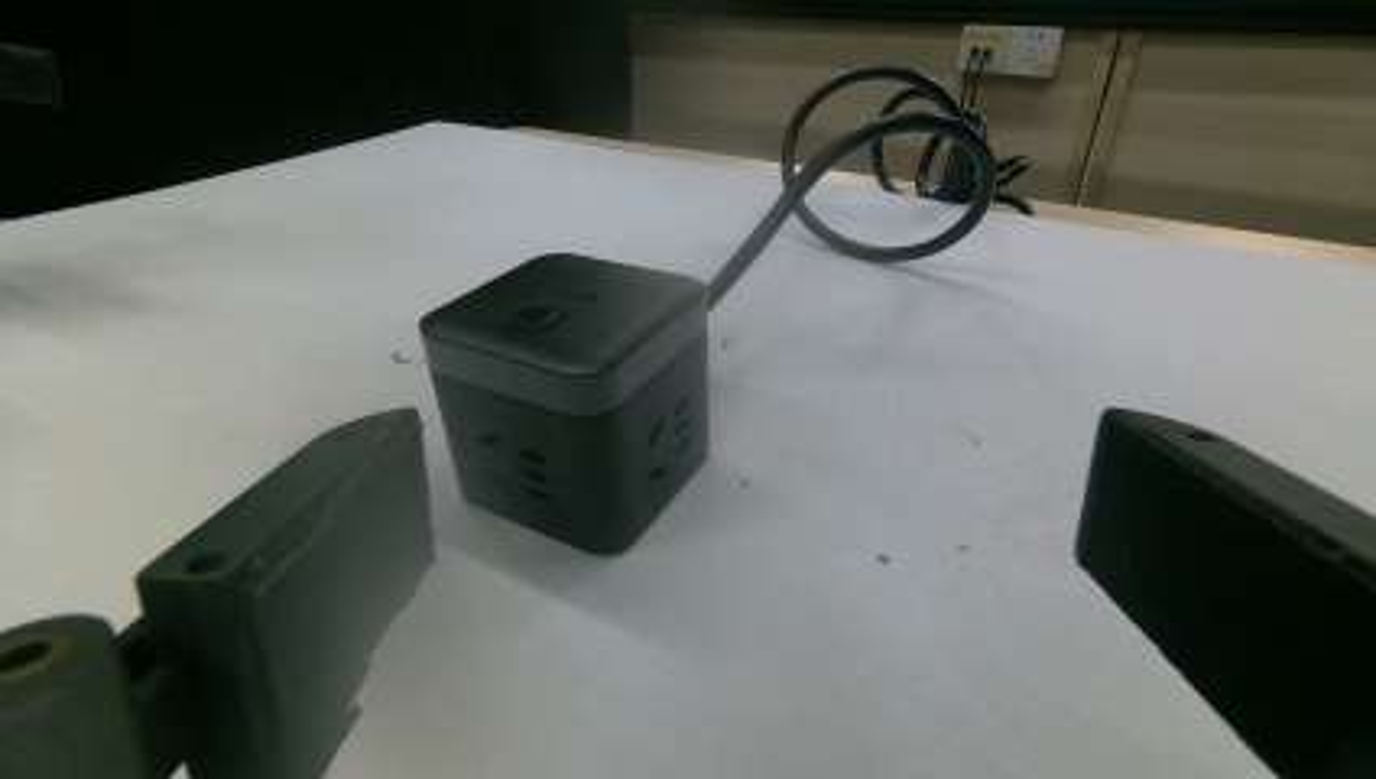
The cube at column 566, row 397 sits 16.2 centimeters from the camera.
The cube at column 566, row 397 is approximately 7.3 centimeters in width.
